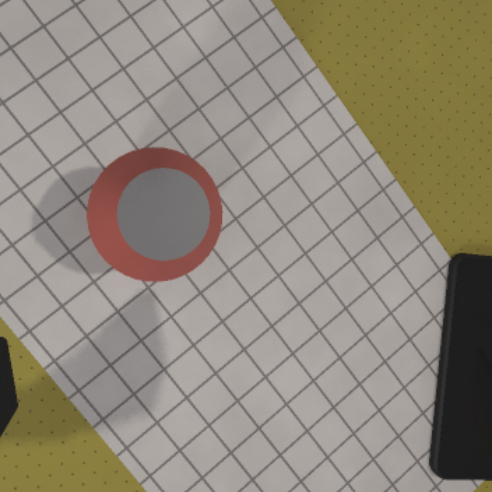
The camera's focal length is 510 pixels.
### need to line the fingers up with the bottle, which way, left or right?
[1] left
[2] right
1

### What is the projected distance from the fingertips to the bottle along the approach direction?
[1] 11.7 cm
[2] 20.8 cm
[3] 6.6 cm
3

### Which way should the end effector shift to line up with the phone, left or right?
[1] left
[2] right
2

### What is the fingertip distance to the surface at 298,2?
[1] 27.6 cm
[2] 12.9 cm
1

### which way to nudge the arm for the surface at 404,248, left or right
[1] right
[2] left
1

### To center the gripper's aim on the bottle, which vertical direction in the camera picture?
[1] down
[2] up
2

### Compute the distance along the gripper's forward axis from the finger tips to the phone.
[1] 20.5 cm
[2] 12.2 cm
1

